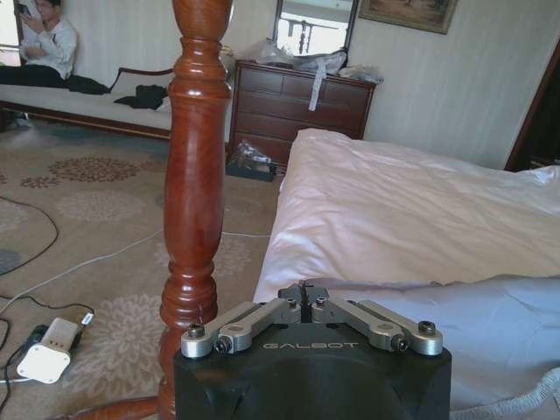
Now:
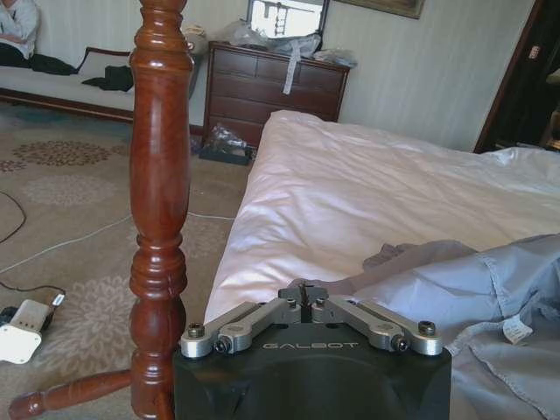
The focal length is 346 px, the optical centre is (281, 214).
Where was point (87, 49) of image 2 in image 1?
[120, 69]
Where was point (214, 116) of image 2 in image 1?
[240, 133]
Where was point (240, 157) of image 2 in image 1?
[264, 174]
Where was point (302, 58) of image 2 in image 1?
[327, 75]
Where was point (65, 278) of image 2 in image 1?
[93, 296]
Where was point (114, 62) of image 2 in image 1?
[144, 81]
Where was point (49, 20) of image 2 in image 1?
[86, 43]
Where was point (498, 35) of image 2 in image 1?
[530, 48]
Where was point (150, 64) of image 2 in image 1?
[189, 93]
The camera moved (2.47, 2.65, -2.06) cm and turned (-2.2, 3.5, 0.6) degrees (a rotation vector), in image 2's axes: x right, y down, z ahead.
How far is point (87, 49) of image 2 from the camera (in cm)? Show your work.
Match in image 1: (120, 69)
Lens distortion: small
With the camera's turn undone = (120, 69) rotated by (2.2, -3.5, -0.6) degrees = (89, 50)
Disparity in x = 89 - 87 = 2 px, too small to triangulate
Depth ≈ 320.6 cm
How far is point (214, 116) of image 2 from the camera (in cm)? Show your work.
Match in image 1: (240, 133)
Lens distortion: small
With the camera's turn undone = (240, 133) rotated by (2.2, -3.5, -0.6) degrees = (217, 119)
Disparity in x = 217 - 214 = 3 px, too small to triangulate
Depth ≈ 301.1 cm
